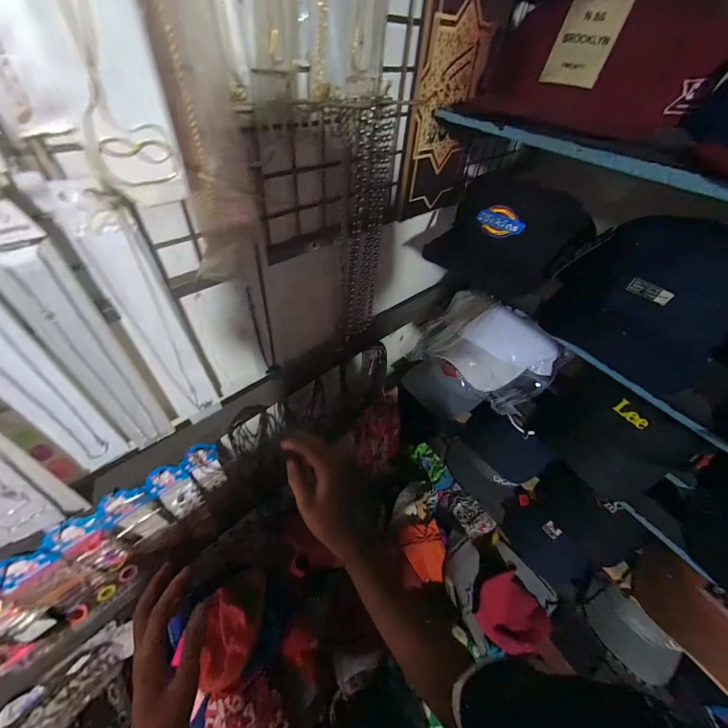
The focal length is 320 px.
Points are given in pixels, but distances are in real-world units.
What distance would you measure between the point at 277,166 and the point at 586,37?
317 mm

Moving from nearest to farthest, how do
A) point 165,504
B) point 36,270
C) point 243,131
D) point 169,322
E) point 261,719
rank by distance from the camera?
point 36,270
point 243,131
point 169,322
point 165,504
point 261,719

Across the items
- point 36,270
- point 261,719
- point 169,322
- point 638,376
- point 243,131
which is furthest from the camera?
point 261,719

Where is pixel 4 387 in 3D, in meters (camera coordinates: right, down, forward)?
(-0.289, 0.019, 0.253)

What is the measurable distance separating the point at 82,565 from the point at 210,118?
50.8cm

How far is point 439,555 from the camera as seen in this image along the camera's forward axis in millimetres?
776

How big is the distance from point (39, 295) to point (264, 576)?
667 millimetres

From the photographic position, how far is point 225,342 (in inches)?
16.09

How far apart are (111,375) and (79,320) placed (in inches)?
2.59

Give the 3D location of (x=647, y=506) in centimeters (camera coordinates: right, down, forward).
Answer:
(44.0, 22.1, 49.0)

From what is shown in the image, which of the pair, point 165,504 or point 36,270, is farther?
point 165,504

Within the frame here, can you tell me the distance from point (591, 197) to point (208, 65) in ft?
1.596

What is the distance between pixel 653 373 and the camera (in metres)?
0.353

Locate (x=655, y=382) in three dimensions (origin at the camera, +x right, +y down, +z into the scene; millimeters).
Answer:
(328, 21, 355)

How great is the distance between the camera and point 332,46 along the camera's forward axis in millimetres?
283

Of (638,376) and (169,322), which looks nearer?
(169,322)

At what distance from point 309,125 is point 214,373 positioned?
0.316 metres

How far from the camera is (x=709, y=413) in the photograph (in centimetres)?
30.2

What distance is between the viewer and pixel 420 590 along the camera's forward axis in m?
0.733

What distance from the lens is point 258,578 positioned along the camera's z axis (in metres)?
0.666

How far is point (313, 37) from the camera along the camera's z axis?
0.890 ft

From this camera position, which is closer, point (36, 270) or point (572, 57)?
point (36, 270)

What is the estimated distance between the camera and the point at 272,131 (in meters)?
0.298
